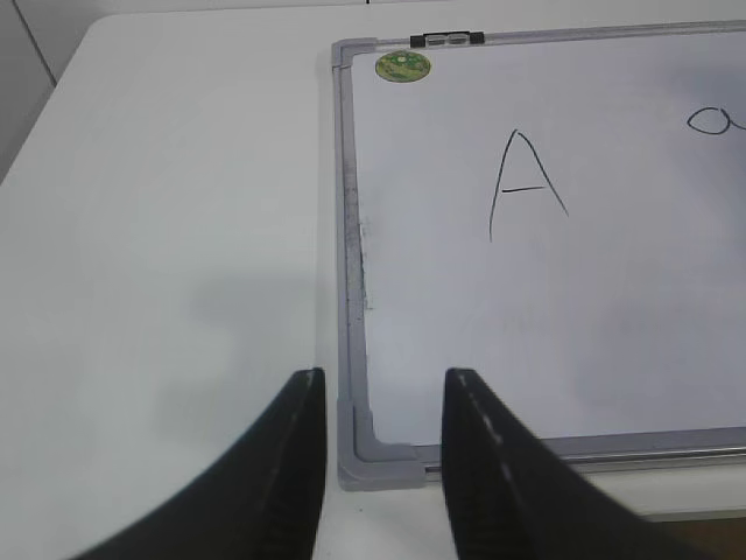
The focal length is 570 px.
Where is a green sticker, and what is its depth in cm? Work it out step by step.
Pixel: (400, 67)
Endpoints: (375, 66), (430, 66)
Apparent size = 430 - 375 = 55 px
Physical size: about 5.4 cm
Distance = focal length * physical size / apparent size = 570 * 5.4 / 55 = 56.0 cm
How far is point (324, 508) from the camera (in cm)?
30.7
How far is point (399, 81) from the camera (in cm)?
55.5
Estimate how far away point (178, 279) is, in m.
0.410
